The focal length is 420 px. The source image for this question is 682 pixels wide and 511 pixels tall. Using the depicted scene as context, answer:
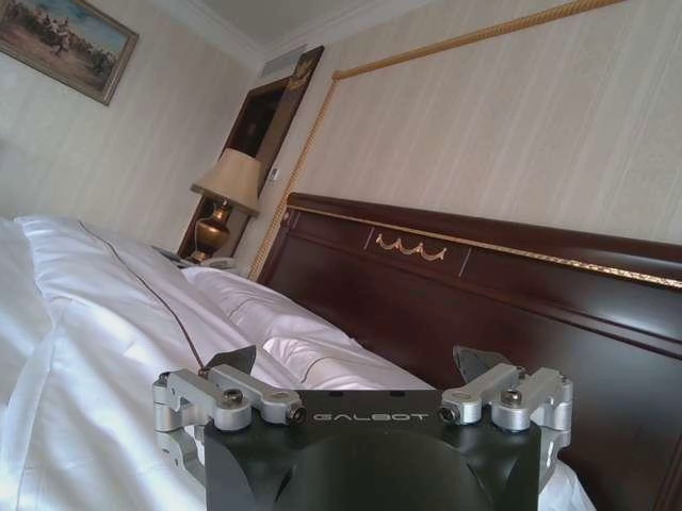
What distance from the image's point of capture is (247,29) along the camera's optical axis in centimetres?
348.8

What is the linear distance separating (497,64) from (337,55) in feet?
4.413

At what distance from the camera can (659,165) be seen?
3.293 ft

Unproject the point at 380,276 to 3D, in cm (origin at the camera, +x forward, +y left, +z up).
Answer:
(154.7, -16.4, -6.5)

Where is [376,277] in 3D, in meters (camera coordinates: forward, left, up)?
(1.567, -0.150, -0.070)

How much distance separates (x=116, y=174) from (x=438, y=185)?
279.9 cm

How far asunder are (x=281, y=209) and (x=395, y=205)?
3.011 feet

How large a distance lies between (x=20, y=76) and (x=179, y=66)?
1.094 m

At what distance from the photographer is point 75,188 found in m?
3.177

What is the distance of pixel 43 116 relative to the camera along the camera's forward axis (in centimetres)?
298.5

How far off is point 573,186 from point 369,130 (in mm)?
1098

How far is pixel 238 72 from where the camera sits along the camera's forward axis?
3.671 m

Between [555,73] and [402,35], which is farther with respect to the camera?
[402,35]

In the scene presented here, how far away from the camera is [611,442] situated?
863 mm

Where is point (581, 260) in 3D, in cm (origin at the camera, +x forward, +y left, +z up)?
(101.1, -59.6, -0.4)

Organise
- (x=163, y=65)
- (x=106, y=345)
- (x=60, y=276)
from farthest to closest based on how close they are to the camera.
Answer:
(x=163, y=65), (x=60, y=276), (x=106, y=345)

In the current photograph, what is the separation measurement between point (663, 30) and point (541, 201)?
53.5 centimetres

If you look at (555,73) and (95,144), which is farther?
(95,144)

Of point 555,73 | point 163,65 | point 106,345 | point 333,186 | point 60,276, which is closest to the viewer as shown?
point 106,345

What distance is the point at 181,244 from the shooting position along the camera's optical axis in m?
3.670

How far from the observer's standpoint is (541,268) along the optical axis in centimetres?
109.5

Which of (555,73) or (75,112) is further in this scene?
(75,112)

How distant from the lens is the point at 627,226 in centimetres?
101.1
